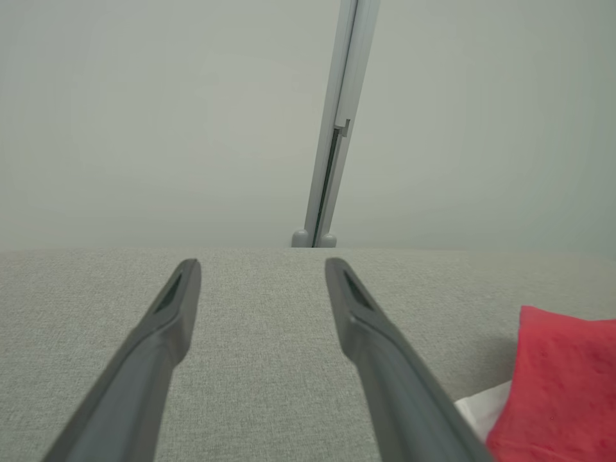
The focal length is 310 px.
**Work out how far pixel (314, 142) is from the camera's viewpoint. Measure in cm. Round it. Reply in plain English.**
The depth of pixel (314, 142) is 70 centimetres.

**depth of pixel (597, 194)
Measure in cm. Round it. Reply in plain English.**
From the lens, pixel (597, 194) is about 91 centimetres away.

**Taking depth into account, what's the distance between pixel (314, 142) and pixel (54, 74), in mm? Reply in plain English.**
The estimated distance from pixel (54, 74) to pixel (314, 142) is 511 millimetres.

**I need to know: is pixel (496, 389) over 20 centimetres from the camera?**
yes

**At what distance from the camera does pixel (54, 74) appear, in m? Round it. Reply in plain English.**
Along the camera's viewing axis, pixel (54, 74) is 0.52 metres out.

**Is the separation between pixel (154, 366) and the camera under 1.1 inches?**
no

